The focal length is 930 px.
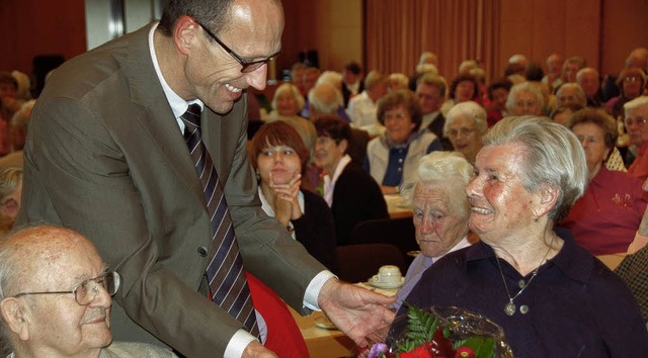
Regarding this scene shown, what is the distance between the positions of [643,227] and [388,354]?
8.79ft

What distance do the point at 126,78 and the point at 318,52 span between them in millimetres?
18023

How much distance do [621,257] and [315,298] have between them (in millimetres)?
2428

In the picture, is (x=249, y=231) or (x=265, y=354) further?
(x=249, y=231)

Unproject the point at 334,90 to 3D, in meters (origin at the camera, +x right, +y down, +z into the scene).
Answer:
(0.12, -1.01, 10.62)

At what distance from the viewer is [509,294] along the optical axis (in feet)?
8.21

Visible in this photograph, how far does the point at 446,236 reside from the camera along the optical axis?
3.66 meters

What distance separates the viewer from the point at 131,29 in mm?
9539

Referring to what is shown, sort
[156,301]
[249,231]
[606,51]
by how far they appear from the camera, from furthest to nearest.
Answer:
[606,51]
[249,231]
[156,301]

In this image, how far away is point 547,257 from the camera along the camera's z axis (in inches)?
101

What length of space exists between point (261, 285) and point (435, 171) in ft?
2.72

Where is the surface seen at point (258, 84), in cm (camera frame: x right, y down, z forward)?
(-16, -23, 228)

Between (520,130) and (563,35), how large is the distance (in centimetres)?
1443

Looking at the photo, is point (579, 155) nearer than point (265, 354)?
No

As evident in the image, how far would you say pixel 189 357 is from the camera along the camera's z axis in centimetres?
223

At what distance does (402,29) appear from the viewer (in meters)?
17.9

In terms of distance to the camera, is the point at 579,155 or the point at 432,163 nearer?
the point at 579,155

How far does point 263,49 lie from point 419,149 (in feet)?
18.7

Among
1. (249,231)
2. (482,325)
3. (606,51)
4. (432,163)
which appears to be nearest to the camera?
(482,325)

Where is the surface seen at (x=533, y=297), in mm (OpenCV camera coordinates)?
(557, 317, 2477)

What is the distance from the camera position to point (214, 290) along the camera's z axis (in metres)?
2.57

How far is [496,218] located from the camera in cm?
255

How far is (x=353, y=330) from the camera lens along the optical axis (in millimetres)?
2383
